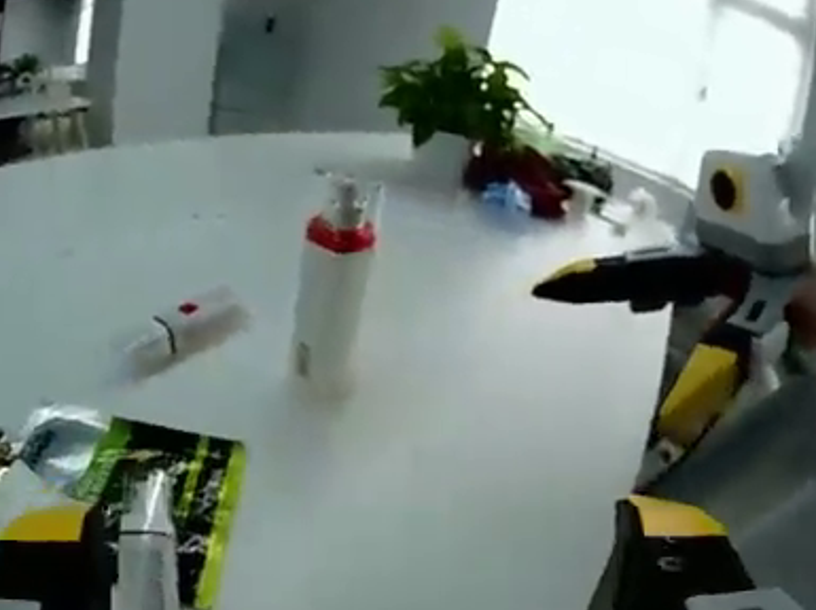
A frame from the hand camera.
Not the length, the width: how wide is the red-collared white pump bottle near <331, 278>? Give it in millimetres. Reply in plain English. The estimated width of the red-collared white pump bottle near <331, 278> is 43mm.
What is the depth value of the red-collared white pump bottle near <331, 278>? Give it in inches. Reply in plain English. In this image, the depth of the red-collared white pump bottle near <331, 278> is roughly 11.0in.
